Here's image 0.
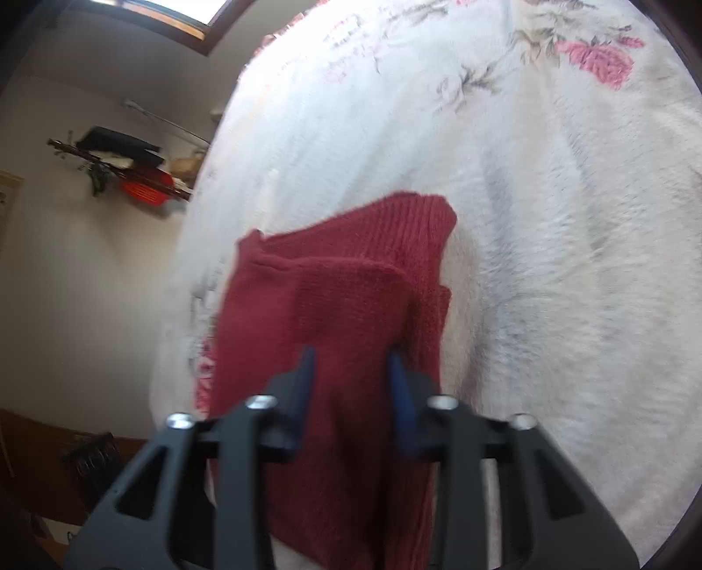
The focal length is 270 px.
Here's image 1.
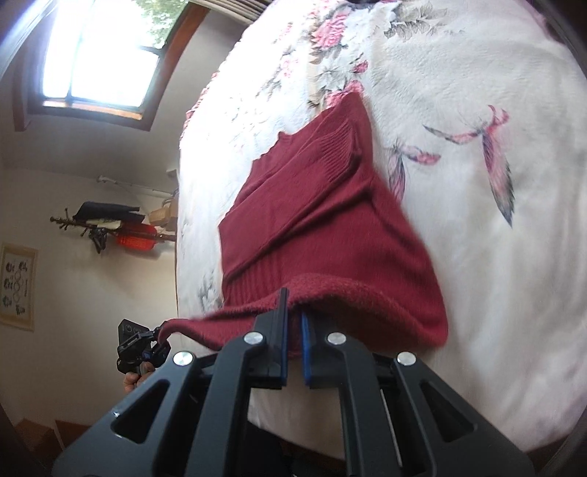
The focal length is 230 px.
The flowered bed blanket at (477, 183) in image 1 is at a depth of 0.174 m.
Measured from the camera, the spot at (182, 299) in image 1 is 0.939 m away.
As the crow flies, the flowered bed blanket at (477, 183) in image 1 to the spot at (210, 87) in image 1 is 1.402 m.
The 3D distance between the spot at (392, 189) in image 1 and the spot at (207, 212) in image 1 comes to 0.688 m.
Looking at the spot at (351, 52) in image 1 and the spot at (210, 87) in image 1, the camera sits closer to the spot at (351, 52) in image 1.
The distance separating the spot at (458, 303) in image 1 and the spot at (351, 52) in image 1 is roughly 0.459 m.
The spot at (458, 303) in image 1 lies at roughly 0.184 m from the camera.
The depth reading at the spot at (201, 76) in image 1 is 1.430 m.
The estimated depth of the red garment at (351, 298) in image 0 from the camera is 0.163 m.
